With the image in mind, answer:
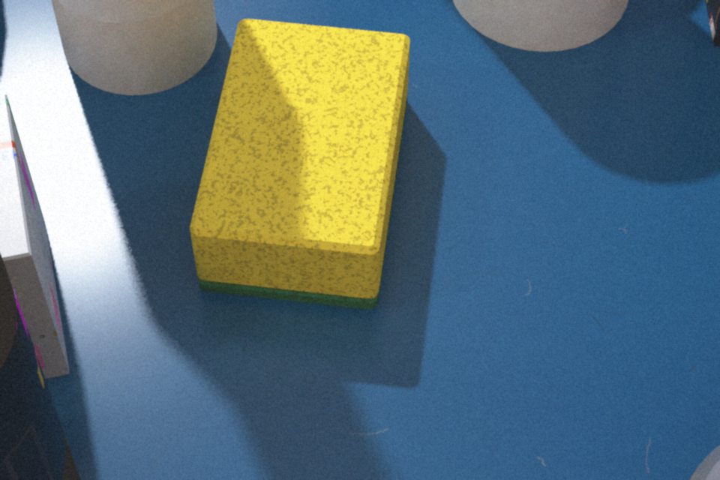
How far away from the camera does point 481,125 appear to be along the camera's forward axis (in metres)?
0.555

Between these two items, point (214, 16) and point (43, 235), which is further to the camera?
point (214, 16)

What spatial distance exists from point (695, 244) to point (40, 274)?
22.7 centimetres

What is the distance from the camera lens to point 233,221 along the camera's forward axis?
1.593 feet

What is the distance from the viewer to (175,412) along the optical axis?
48.7 centimetres

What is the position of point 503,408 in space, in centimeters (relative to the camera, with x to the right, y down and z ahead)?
(4.7, 5.5, 48.9)

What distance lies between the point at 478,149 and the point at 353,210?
80 mm

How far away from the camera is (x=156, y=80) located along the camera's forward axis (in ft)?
1.832

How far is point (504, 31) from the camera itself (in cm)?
57.2

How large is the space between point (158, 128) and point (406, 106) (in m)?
0.093

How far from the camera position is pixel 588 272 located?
1.702 feet

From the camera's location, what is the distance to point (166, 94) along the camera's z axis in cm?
56.4

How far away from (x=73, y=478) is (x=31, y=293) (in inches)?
2.25

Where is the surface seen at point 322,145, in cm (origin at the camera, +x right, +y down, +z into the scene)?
(-1.3, -3.2, 50.3)

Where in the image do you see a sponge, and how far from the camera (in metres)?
(303, 164), 0.499 metres

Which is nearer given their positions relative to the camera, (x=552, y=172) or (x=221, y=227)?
(x=221, y=227)

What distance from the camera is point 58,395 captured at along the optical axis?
1.610ft

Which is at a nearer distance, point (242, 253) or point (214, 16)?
point (242, 253)
